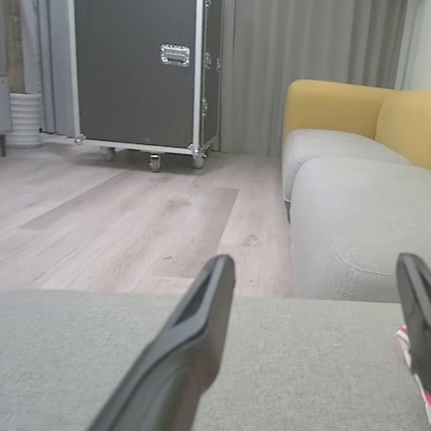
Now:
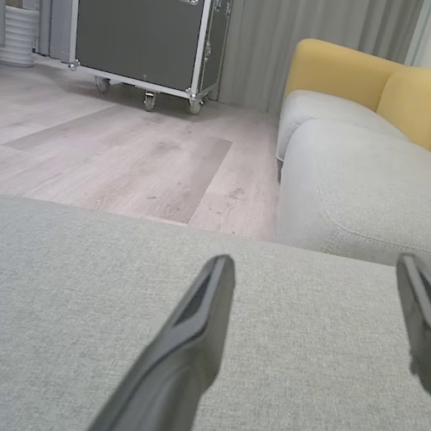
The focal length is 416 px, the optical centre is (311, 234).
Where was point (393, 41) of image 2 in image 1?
[380, 70]
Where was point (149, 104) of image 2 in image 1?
[155, 165]
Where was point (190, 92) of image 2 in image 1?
[192, 148]
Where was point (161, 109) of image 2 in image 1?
[167, 168]
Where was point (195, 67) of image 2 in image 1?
[194, 124]
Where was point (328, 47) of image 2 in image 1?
[318, 85]
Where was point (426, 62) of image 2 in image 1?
[415, 84]
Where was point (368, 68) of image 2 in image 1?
[360, 98]
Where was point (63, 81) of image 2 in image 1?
[71, 156]
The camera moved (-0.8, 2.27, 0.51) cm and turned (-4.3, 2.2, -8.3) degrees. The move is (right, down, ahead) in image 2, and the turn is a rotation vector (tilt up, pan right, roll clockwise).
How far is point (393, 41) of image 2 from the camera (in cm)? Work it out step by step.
In image 1: (380, 70)
Lens distortion: small
Corrected for the turn = (380, 70) rotated by (4.3, -2.2, 8.3) degrees = (391, 45)
Disparity in y = 45 - 41 = 4 px, too small to triangulate
Depth ≈ 350.4 cm
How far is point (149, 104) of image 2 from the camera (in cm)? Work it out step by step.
In image 1: (155, 165)
Lens distortion: small
Corrected for the turn = (155, 165) rotated by (4.3, -2.2, 8.3) degrees = (148, 107)
Disparity in y = 107 - 104 = 3 px, too small to triangulate
Depth ≈ 247.4 cm
